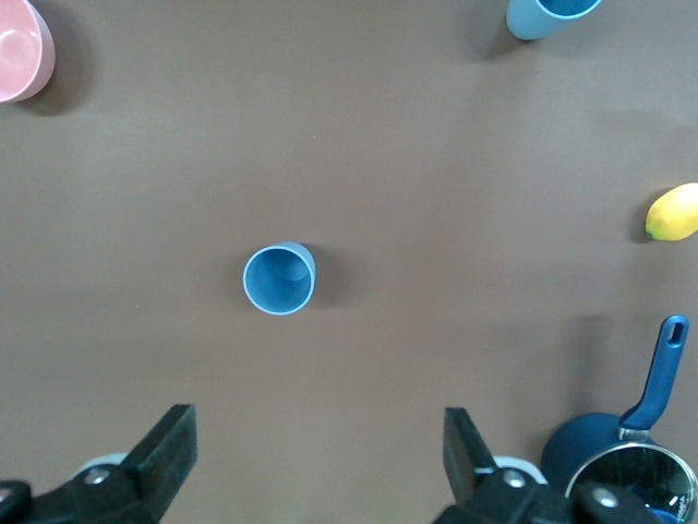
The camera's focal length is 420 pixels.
- How far away from the viewer does point [548, 57] sit? Roughly is fine.
- approx. 51 cm
- How far away from the viewer does point [271, 212] sit? Roughly is fine.
- approx. 55 cm
- How far away from the viewer does point [183, 206] sit? Roughly is fine.
- approx. 55 cm
- How far away from the viewer does point [288, 386] sit? Roughly is fine.
- approx. 60 cm
- How far away from the viewer does point [444, 57] sit? Roughly is fine.
- approx. 51 cm
- How far away from the viewer does point [277, 219] sit? Roughly is fine.
- approx. 56 cm
- Would you say point [225, 300] lies more than 90 cm from where the camera is?
- nope
- Tell me the distance between point [225, 300] and point [548, 57]. Roughly is fine.
- approx. 52 cm
